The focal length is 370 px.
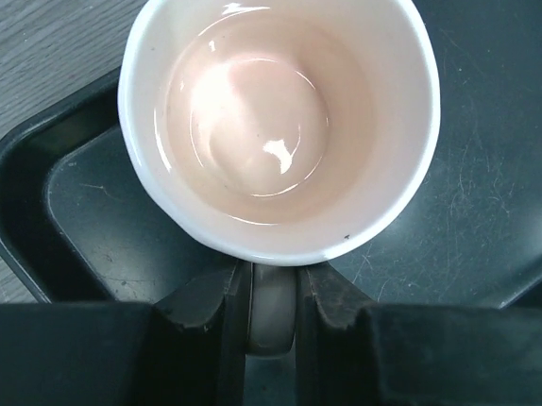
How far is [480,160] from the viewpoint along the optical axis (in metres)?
0.215

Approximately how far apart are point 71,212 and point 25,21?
3.43 inches

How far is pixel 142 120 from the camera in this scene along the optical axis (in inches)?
3.88

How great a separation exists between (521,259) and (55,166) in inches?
10.55

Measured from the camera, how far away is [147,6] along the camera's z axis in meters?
0.092

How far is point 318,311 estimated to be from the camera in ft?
0.241

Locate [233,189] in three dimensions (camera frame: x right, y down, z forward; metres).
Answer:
(-0.014, -0.005, 0.141)

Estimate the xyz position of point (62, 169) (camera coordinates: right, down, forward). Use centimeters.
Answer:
(-9.6, -1.6, 17.1)

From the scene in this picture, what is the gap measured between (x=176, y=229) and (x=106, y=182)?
0.130 feet

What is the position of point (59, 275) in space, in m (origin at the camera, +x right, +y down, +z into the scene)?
(-0.095, 0.032, 0.165)

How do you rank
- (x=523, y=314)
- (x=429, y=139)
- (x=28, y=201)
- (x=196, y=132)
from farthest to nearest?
(x=28, y=201), (x=196, y=132), (x=429, y=139), (x=523, y=314)

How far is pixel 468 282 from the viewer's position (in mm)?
222

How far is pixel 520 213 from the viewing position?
0.737 feet

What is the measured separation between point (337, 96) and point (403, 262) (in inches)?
4.64

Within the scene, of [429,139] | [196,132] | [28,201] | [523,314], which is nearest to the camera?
[523,314]

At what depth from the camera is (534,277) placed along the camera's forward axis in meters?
0.232

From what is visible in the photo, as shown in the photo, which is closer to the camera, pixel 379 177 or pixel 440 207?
pixel 379 177

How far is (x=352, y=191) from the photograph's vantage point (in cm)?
12.2

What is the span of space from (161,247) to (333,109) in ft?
0.349

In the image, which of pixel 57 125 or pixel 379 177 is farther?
pixel 57 125

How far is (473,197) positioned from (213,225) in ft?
0.574

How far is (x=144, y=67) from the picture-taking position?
0.098 m

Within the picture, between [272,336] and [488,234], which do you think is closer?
[272,336]
